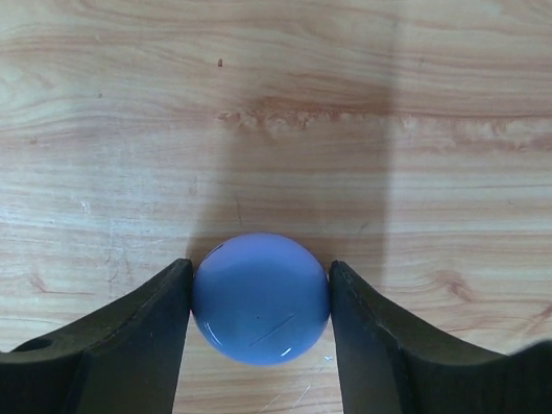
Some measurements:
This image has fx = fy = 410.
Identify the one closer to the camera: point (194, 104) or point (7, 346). point (194, 104)
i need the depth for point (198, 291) 0.135 m
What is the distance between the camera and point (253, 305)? 0.132 m
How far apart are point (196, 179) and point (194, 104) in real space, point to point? 0.025 m
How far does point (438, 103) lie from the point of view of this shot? 0.132 m
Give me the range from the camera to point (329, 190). 0.142 m
